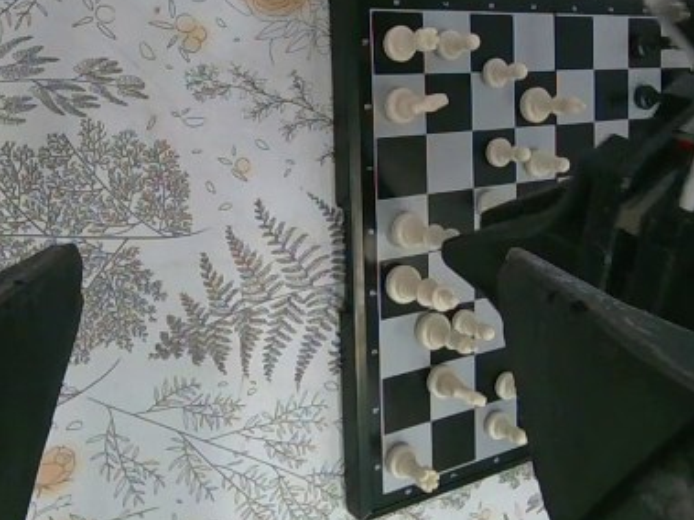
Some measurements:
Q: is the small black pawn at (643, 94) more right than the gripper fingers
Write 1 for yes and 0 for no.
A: 1
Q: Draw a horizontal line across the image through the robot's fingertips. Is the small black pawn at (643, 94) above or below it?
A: In the image, the small black pawn at (643, 94) is above the robot's fingertips.
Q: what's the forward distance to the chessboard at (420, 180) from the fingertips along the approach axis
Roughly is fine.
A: Estimated 16 cm.
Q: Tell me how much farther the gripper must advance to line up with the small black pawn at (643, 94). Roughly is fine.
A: Approximately 25 cm.
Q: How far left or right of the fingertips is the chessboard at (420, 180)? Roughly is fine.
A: That's 7 cm to the right.
